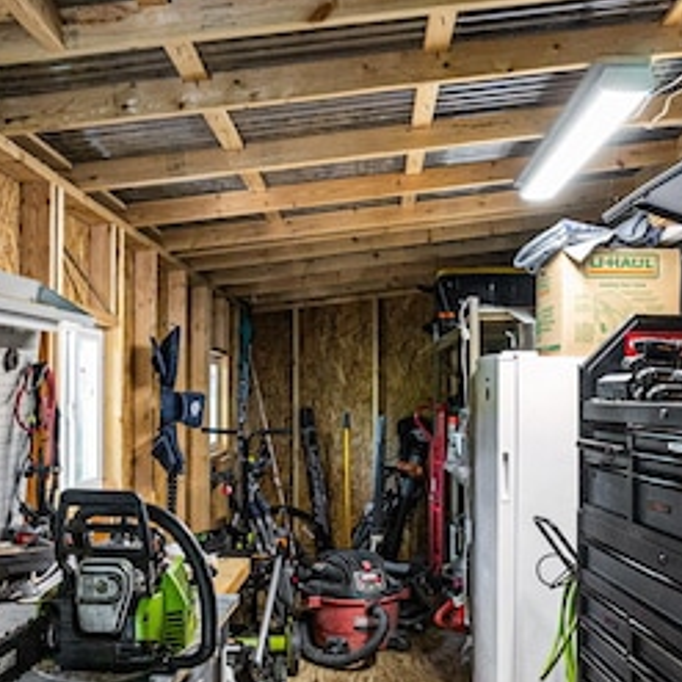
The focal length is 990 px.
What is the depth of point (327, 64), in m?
2.50
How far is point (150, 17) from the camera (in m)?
2.05
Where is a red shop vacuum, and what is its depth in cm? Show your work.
Pixel: (346, 608)
Endpoints: (321, 666), (368, 550)
Apparent size = sqrt((368 - 321)**2 + (666 - 550)**2) = 125 px
Actual size ~ 53.5 cm
Depth = focal length * actual size / apparent size = 990 * 53.5 / 125 = 423.7 cm
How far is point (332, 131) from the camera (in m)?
3.12
